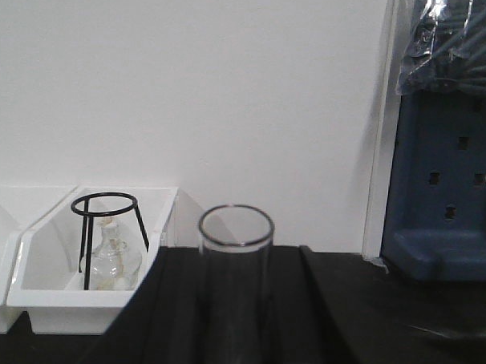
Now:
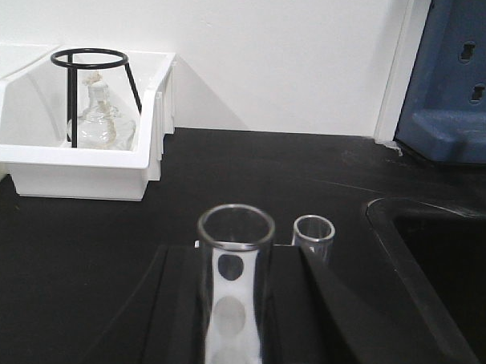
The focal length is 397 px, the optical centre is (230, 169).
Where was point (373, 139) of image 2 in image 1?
[361, 256]
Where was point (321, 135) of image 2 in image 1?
[313, 254]
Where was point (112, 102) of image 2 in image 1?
[122, 238]
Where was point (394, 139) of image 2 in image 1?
[381, 256]
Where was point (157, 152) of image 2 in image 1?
hidden
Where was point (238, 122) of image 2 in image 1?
hidden
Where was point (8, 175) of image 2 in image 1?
[25, 312]
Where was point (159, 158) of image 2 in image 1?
hidden
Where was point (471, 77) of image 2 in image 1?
[441, 199]
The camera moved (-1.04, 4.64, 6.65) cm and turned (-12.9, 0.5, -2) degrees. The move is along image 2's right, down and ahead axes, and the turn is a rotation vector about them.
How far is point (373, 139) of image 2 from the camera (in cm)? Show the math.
Same point in image 1: (361, 256)
Lens distortion: small
Without the rotation = (361, 256) rotated by (12.9, -0.5, 2) degrees = (353, 169)
Shift in y = 169 - 139 = 30 px
Pixels from centre = 169 - 169 = 0 px
Depth = (focal length * move down - pixels from centre * move ahead) / shift = (397 * 4.64 - 0 * 6.65) / 30 = (1842.08 - 0) / 30 = 1842.08 / 30 = 61.4 cm
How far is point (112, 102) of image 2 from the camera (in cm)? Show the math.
Same point in image 1: (122, 238)
Lens distortion: small
Without the rotation = (122, 238) rotated by (12.9, -0.5, 2) degrees = (119, 144)
Shift in y = 144 - 102 = 42 px
Pixels from centre = 144 - 169 = -25 px
Depth = (focal length * move down - pixels from centre * move ahead) / shift = (397 * 4.64 - (-25) * 6.65) / 42 = (1842.08 - (-166.25)) / 42 = 2008.33 / 42 = 47.8 cm
